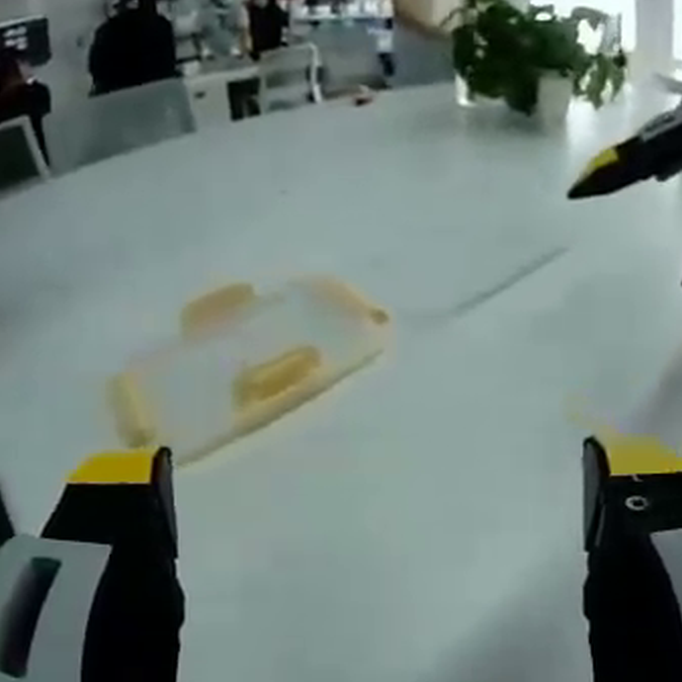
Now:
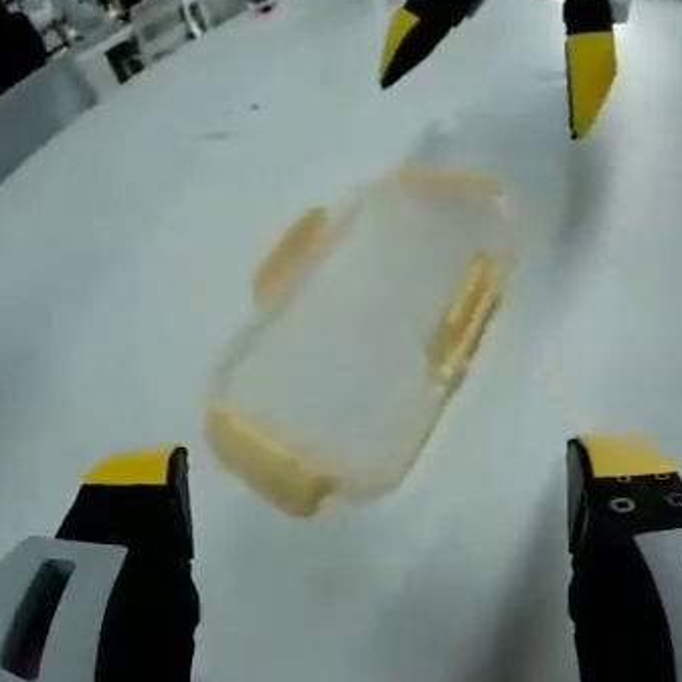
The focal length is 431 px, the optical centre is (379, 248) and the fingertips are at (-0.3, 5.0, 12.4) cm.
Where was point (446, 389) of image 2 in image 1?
[248, 422]
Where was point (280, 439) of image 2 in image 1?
[150, 416]
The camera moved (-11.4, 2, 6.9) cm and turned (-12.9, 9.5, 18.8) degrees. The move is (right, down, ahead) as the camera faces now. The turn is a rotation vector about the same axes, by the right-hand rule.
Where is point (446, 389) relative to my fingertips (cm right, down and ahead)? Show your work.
In image 1: (248, 422)
Lens distortion: significant, but it mostly cancels in the depth
With the camera's turn undone = (248, 422) rotated by (12.9, -9.5, -18.8) degrees = (227, 367)
Parallax in x = 227 − 446 = -219 px
Pixels from centre = 227 − 379 = -152 px
Depth = (focal length × move right − pixels from centre × move ahead) ÷ parallax = (431 × (-11.4) − (-152) × 6.9) ÷ (-219) = (-4913.4 − (-1048.8)) ÷ (-219) = -3864.6 ÷ (-219) = 17.6 cm
Right of the camera ≈ 2.8 cm
Down from the camera ≈ 6.1 cm
From the fingertips = (right, down, depth) − fingertips = (2.8, 6.1, 17.6) − (-0.3, 5.0, 12.4) = (3.1, 1.1, 5.2) cm
Would the fingertips close on that exact spot? no
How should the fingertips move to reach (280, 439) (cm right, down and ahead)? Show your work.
In image 1: (150, 416)
Lens distortion: too large to triangulate
Depth by eye ≈ 17.1 cm
Right of the camera ≈ -4.3 cm
Down from the camera ≈ 8.3 cm
From the fingertips = (right, down, depth) − fingertips = (-4.3, 8.3, 17.1) − (-0.3, 5.0, 12.4) = (-4.0, 3.3, 4.7) cm
Would the fingertips close on that exact spot? no
